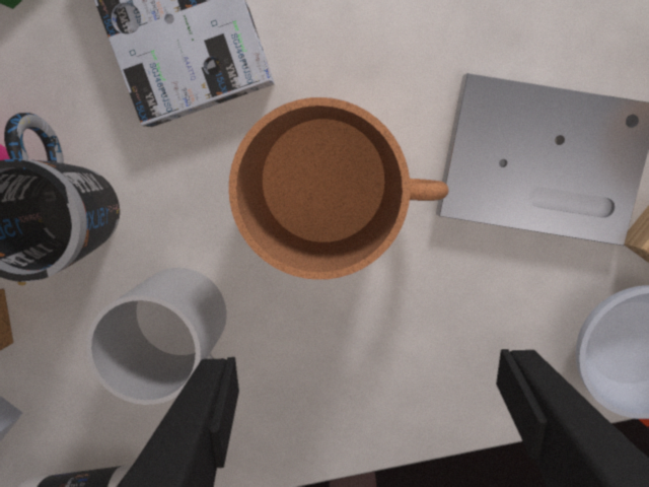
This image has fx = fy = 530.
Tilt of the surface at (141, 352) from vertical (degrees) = 0
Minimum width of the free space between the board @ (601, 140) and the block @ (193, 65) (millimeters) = 124
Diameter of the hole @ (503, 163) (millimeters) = 6
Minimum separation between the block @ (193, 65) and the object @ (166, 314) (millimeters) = 99
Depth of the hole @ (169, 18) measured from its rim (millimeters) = 5
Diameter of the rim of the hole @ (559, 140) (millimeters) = 7
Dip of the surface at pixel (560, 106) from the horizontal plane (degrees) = 0
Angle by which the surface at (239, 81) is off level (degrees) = 0
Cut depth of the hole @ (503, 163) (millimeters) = 5
